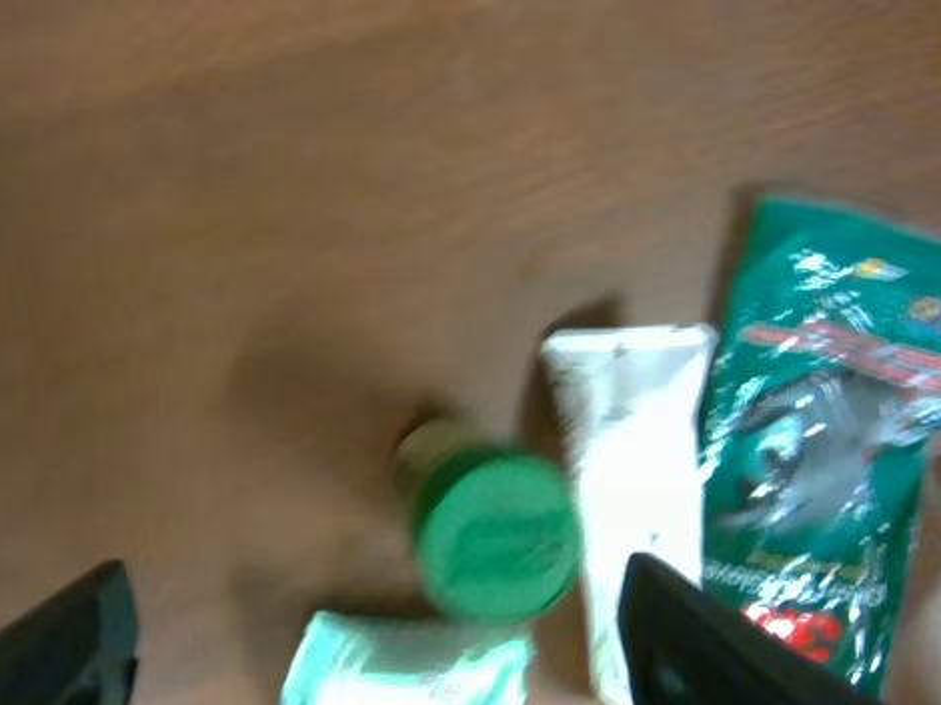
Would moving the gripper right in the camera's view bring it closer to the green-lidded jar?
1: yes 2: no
1
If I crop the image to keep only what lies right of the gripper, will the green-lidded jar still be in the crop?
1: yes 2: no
1
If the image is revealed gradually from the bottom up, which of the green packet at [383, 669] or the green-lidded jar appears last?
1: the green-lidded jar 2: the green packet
1
